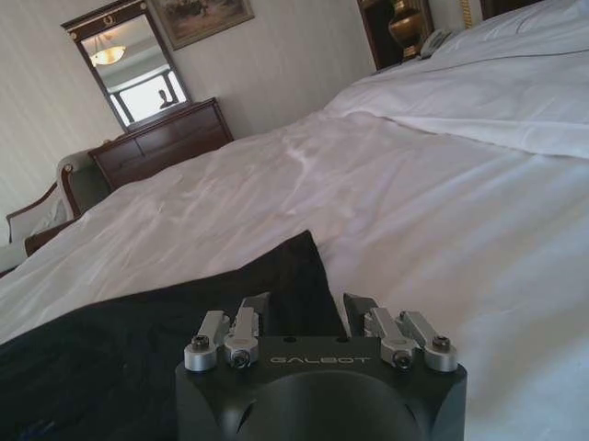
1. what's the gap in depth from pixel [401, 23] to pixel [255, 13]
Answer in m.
1.02
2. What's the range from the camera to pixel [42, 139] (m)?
3.34
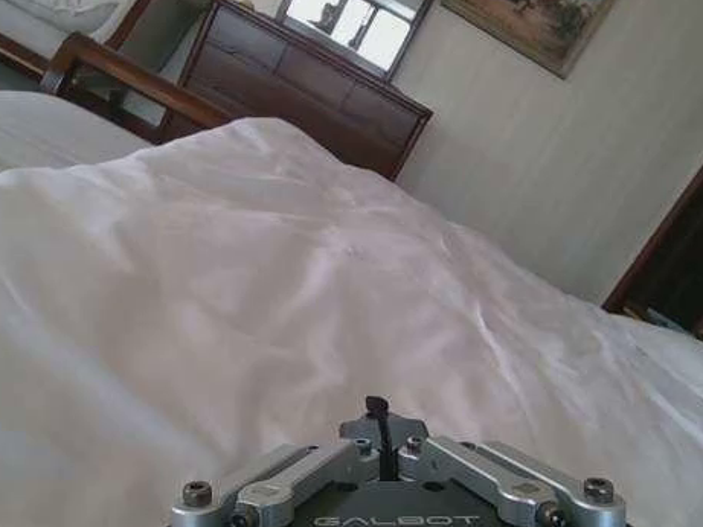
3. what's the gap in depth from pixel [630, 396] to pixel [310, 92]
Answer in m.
2.11
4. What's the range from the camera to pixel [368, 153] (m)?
2.97
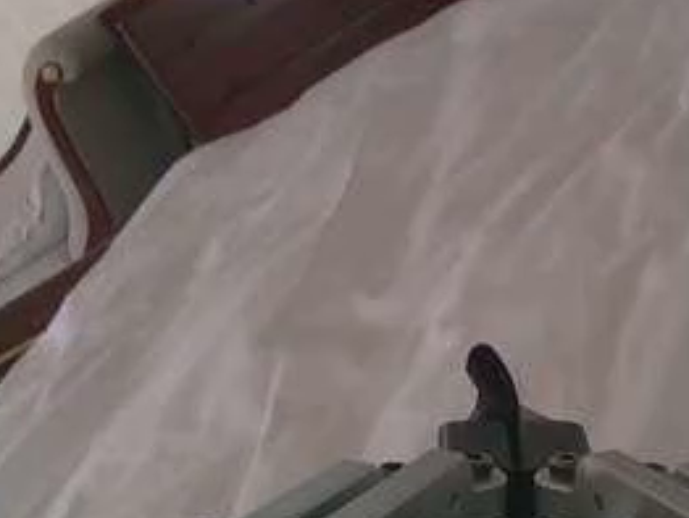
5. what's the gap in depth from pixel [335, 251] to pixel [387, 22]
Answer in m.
2.05
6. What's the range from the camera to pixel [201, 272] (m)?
1.03
